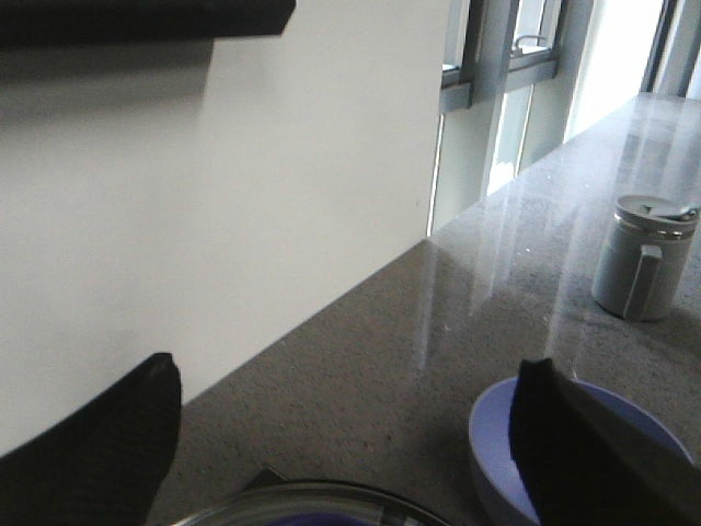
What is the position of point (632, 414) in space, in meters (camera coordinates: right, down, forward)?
(0.220, 0.136, 0.426)

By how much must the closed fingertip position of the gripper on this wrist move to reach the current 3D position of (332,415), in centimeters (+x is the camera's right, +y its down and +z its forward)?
(-1.6, 11.8, 35.1)

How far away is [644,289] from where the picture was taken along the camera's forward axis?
1.988 feet

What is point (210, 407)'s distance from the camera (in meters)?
0.468

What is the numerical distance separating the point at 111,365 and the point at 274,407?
143 millimetres

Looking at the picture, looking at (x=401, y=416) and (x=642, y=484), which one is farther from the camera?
(x=401, y=416)

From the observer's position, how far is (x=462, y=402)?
491mm

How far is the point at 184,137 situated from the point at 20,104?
11.2 centimetres

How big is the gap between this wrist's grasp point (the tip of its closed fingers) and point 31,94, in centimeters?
27.0

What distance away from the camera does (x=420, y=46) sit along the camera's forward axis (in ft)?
1.991

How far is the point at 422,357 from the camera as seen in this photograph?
1.783 feet

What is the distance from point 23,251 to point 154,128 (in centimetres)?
11.1

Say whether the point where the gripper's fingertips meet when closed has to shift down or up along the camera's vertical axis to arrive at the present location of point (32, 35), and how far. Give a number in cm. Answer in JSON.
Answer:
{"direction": "up", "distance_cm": 11.9}

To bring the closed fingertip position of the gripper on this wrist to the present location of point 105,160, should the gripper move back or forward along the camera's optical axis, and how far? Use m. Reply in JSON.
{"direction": "forward", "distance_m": 0.225}

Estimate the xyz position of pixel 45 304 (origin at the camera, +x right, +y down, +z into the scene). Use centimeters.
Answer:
(-18.9, 3.9, 33.8)

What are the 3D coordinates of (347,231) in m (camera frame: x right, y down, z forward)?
(-0.004, -0.010, 0.608)

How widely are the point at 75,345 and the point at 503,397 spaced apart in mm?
314

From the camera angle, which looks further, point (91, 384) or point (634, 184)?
point (634, 184)

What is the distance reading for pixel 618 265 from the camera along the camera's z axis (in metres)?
0.623

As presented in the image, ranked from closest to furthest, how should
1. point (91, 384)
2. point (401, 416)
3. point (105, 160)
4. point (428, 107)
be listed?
point (105, 160)
point (91, 384)
point (401, 416)
point (428, 107)

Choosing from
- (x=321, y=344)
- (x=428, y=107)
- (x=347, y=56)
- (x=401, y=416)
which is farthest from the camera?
(x=428, y=107)

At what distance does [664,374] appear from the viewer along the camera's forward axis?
1.770 ft

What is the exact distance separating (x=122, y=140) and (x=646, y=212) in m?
0.549

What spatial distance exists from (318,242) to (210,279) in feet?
0.476

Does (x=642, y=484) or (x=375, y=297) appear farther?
(x=375, y=297)

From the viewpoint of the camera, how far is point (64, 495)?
0.066m

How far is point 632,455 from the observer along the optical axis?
77mm
